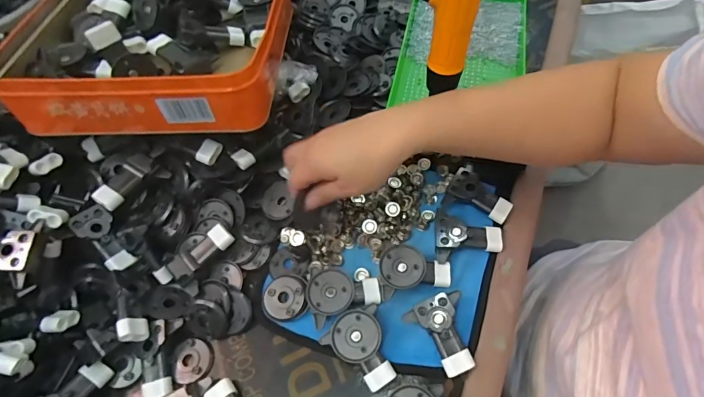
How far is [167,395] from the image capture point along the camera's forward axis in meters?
0.361

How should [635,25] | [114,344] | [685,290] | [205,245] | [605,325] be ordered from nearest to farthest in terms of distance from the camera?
[685,290]
[605,325]
[114,344]
[205,245]
[635,25]

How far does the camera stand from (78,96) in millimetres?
354

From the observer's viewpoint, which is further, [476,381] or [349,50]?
[349,50]

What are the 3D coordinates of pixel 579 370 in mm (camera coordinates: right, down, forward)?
(183, 137, 321)

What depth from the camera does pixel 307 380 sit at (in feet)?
1.200

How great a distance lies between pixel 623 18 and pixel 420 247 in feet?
2.091

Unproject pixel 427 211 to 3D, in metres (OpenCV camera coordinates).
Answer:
(0.080, 0.014, 0.425)

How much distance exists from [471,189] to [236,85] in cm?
24.3

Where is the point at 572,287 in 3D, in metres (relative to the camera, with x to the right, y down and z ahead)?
(0.219, 0.088, 0.396)

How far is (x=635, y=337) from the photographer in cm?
27.8

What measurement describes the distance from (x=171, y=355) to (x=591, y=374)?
360 millimetres

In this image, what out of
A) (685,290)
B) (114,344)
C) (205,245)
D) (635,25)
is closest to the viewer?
(685,290)

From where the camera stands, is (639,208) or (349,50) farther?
(639,208)

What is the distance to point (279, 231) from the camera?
0.433 meters

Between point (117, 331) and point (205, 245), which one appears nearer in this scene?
point (117, 331)

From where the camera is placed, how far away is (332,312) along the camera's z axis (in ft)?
1.196

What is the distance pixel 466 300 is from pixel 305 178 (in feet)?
0.611

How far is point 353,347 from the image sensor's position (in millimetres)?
348

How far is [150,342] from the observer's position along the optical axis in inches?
14.98

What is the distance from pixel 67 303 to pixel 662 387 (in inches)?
18.89

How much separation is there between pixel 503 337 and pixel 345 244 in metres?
0.172

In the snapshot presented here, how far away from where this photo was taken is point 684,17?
2.191 feet
